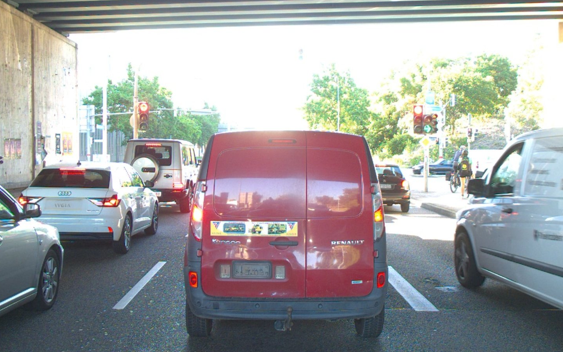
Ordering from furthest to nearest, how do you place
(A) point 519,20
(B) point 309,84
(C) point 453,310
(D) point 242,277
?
(B) point 309,84, (A) point 519,20, (C) point 453,310, (D) point 242,277

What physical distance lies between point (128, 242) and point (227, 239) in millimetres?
5507

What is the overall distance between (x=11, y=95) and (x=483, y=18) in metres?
13.0

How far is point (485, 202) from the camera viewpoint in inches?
295

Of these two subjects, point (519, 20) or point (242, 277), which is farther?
point (519, 20)

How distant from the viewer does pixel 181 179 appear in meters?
17.1

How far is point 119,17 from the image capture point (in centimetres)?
1756

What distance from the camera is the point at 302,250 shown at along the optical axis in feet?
16.5

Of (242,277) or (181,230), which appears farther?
(181,230)

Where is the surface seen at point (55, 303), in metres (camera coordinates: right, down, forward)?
(-2.30, 1.23, 6.46)

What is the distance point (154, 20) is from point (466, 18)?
30.0ft

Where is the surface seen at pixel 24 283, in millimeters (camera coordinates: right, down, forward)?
(-2326, 931, 5748)

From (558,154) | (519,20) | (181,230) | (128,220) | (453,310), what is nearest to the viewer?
(558,154)

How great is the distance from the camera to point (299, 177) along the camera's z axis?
5.11 meters

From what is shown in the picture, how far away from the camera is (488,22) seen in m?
18.3

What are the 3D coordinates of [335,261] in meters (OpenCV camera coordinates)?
(0.44, 0.66, 5.10)

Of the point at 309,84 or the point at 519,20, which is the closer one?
the point at 519,20

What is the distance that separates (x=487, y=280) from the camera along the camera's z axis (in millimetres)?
7378

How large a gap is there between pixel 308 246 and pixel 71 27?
1590 cm

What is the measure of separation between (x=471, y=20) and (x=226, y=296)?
15.2 m

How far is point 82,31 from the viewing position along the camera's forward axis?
1963 cm

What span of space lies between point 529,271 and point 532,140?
1.32 meters

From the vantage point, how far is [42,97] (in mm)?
16968
